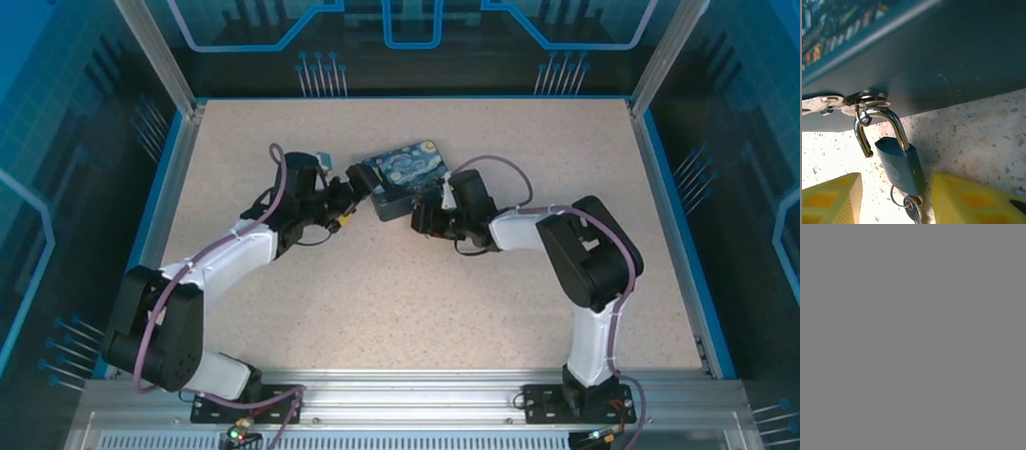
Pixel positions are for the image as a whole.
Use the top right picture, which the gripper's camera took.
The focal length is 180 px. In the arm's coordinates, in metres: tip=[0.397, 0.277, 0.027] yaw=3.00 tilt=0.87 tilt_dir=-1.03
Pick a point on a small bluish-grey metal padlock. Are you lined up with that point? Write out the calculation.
Small bluish-grey metal padlock: pixel (898, 164)
Where the gripper would land if lowered straight down: (896, 181)
Offset right in the image: about 0.009 m
Offset up in the image: about 0.009 m
Image right, in the arm's axes = (cos(yaw), sin(yaw)) = (cos(3.00), sin(3.00)) = (-0.990, 0.141)
Image up, in the arm's axes = (-sin(yaw), cos(yaw)) = (-0.141, -0.990)
Move = offset right * image right + offset up * image up = 0.009 * (-0.990, 0.141) + 0.009 * (-0.141, -0.990) = (-0.010, -0.008) m
Goal = tip + move = (0.397, 0.277) + (-0.010, -0.008) = (0.387, 0.269) m
Length of the move = sqrt((-0.010)^2 + (-0.008)^2) = 0.013 m
Lined up (within 0.02 m)? 0.013 < 0.02, so yes
